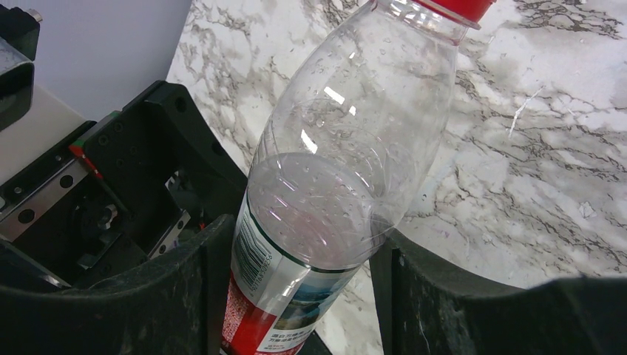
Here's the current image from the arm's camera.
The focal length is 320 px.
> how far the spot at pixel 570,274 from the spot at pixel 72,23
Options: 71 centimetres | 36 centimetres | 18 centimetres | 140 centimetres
71 centimetres
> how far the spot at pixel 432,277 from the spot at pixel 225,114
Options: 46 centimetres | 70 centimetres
46 centimetres
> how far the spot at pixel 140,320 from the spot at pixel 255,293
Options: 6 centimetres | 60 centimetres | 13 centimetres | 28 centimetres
6 centimetres
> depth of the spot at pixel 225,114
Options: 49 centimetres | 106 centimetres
49 centimetres
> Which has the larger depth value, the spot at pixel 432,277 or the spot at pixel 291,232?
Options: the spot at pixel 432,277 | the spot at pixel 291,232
the spot at pixel 291,232
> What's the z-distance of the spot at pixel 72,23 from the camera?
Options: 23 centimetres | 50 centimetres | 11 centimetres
50 centimetres
